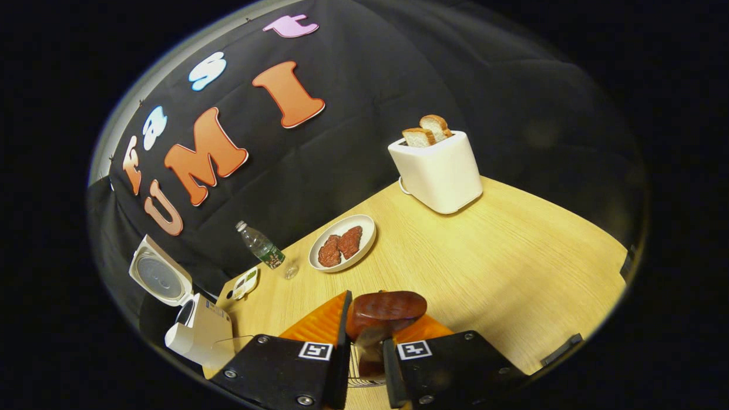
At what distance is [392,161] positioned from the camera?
67.0 cm

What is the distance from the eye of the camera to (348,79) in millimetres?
510

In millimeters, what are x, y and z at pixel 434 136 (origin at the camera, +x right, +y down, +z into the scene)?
(140, -155, 333)

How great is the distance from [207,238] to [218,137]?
486mm

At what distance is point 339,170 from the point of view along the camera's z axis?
645 millimetres

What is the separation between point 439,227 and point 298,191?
1.618ft

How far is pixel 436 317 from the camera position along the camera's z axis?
20.1cm

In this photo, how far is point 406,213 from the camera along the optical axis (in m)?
0.469

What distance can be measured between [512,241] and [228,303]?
930mm

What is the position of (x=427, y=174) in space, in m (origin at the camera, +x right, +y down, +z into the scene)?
(0.114, -0.063, 0.320)

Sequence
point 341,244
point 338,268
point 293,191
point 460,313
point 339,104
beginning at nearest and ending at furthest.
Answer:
1. point 460,313
2. point 338,268
3. point 341,244
4. point 339,104
5. point 293,191

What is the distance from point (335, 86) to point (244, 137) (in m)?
0.372

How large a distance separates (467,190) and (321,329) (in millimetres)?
357

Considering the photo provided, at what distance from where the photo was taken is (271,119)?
1.710 feet

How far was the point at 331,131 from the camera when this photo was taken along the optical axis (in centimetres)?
58.5

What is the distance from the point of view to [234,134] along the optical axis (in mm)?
505

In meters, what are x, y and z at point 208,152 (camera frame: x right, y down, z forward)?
(-0.585, -0.230, 0.496)

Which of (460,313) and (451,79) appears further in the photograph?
(451,79)

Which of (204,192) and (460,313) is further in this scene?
(204,192)

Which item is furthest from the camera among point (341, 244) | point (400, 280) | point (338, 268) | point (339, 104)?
point (339, 104)

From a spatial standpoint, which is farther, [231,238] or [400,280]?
[231,238]

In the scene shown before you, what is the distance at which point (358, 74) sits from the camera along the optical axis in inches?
19.90

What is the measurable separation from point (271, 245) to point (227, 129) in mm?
495
